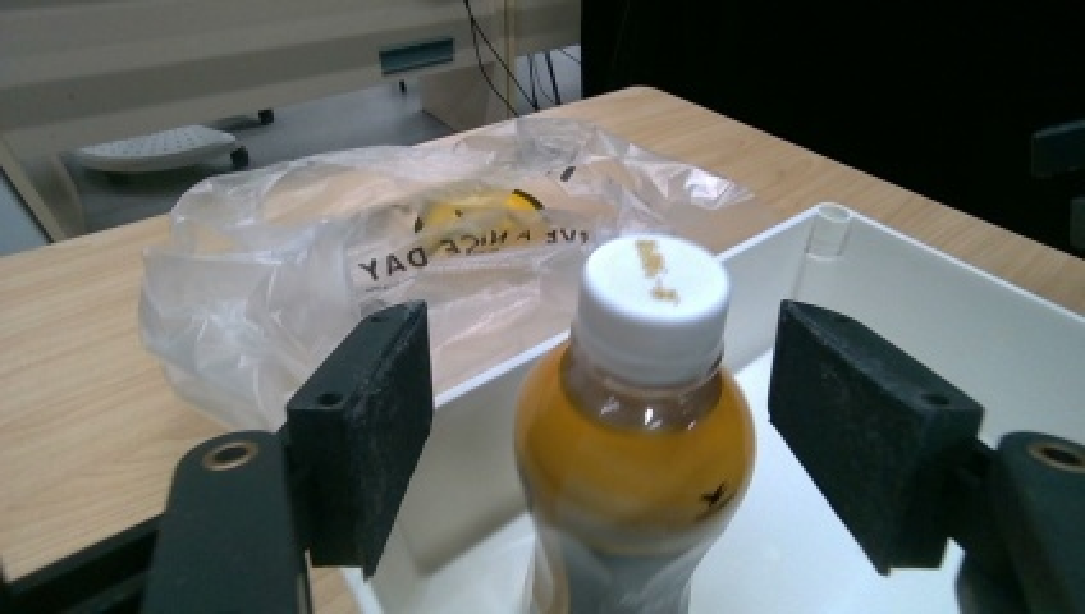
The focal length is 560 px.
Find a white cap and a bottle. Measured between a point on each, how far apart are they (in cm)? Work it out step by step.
White cap: at (648, 321), depth ≈ 10.0 cm
Bottle: at (635, 423), depth ≈ 11.4 cm
Offset across the image ≈ 2.1 cm
Depth offset = 11.4 − 10.0 = 1.4 cm
Total distance = √(offset across the image² + depth offset²) = √(2.1² + 1.4²) = 2.5 cm
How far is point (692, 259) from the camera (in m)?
0.093
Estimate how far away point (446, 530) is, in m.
0.227
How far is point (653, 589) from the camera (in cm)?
13.3
